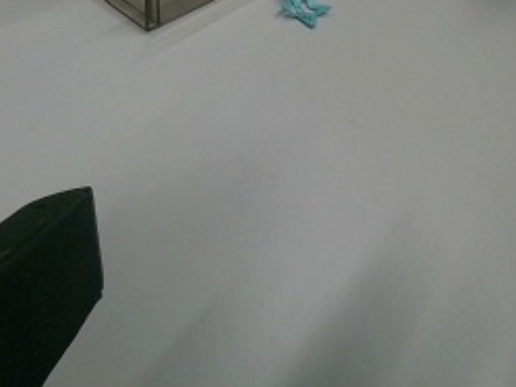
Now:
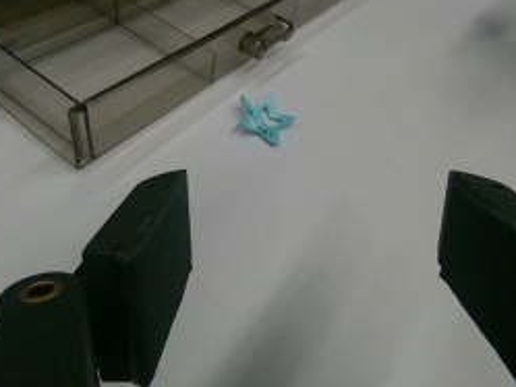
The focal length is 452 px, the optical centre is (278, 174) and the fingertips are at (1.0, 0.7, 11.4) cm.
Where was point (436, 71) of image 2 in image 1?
out of view
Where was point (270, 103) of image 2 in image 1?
out of view
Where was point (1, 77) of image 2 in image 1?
out of view
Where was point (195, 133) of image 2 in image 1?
[244, 14]
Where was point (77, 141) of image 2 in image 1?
[149, 3]
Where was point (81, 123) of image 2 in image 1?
out of view
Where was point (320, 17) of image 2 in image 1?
out of view
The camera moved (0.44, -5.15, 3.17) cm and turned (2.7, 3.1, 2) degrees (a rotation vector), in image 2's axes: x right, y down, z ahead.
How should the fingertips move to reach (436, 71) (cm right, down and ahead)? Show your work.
In image 1: out of view, so can't triangulate
Depth ≈ 27.1 cm
Right of the camera = (x − centre x) × depth ÷ focal length = (436 − 278) × 27.1 ÷ 452 = 9.5 cm
Down from the camera = (y − centre y) × depth ÷ focal length = (71 − 174) × 27.1 ÷ 452 = -6.2 cm
Offset = (right, down, depth) − fingertips = (9.5, -6.2, 27.1) − (1.0, 0.7, 11.4) = (8.5, -6.9, 15.7) cm
Between the fingers? no
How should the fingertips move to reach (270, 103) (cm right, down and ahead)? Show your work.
In image 1: out of view, so can't triangulate
Depth ≈ 21.9 cm
Right of the camera = (x − centre x) × depth ÷ focal length = (270 − 278) × 21.9 ÷ 452 = -0.4 cm
Down from the camera = (y − centre y) × depth ÷ focal length = (103 − 174) × 21.9 ÷ 452 = -3.4 cm
Offset = (right, down, depth) − fingertips = (-0.4, -3.4, 21.9) − (1.0, 0.7, 11.4) = (-1.4, -4.1, 10.5) cm
Between the fingers? no
